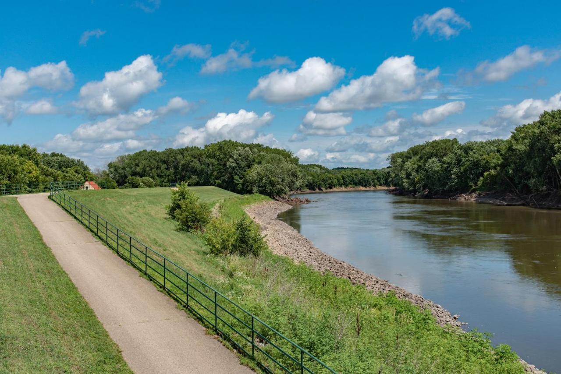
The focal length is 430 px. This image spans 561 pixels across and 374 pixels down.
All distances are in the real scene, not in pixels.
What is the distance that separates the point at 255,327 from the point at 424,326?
745 cm

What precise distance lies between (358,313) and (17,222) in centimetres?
1983

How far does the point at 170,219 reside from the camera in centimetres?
3800

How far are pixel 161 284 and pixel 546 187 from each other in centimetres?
7590

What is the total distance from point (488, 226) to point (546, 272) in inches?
886

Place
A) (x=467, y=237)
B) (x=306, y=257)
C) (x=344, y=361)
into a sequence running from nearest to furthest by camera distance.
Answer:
1. (x=344, y=361)
2. (x=306, y=257)
3. (x=467, y=237)

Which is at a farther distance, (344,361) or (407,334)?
(407,334)

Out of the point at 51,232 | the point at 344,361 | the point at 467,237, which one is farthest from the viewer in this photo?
the point at 467,237

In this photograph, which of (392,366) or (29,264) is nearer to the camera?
(392,366)

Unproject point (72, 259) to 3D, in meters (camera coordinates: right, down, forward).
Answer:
(-9.51, 3.29, 19.69)

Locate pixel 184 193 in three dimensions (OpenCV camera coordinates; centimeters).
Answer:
(-858, 57, 3847)

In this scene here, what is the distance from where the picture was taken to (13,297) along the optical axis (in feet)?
43.6

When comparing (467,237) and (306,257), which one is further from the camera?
(467,237)

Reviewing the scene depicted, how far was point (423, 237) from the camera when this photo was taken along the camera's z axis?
43156 mm

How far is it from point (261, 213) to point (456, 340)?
181 ft

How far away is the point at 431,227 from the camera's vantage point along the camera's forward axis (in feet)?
163

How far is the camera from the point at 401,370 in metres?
12.6

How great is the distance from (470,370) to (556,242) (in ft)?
98.1

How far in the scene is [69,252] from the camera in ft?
67.9

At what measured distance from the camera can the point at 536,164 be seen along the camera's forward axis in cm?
6938

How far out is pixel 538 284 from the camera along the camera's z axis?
82.8 ft

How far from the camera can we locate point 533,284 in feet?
82.4

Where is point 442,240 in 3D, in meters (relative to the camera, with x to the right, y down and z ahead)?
(15.24, 5.05, 40.59)
